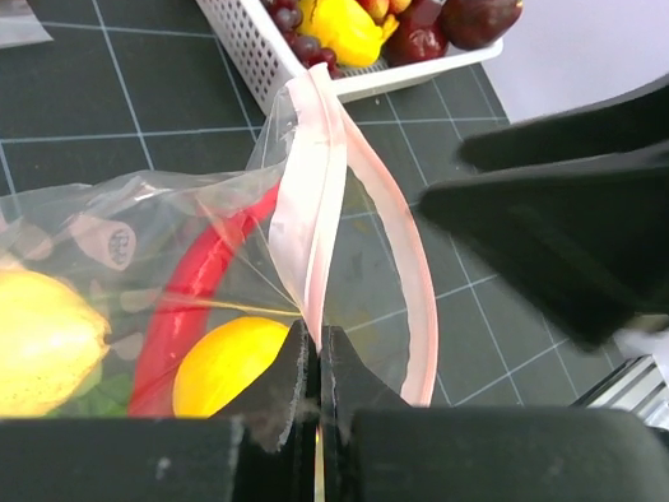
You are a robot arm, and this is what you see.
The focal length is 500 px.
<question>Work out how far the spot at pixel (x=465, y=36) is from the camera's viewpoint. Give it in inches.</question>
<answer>22.7 in</answer>
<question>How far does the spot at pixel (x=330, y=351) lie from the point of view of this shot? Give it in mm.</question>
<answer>117 mm</answer>
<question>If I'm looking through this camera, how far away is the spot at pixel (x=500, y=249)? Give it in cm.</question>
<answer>17.3 cm</answer>
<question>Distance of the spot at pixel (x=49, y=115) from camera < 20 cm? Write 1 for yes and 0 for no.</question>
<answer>0</answer>
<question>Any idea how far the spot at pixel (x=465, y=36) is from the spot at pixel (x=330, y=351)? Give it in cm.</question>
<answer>55.2 cm</answer>
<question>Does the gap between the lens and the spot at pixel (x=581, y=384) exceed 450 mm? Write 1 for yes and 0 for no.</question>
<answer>1</answer>
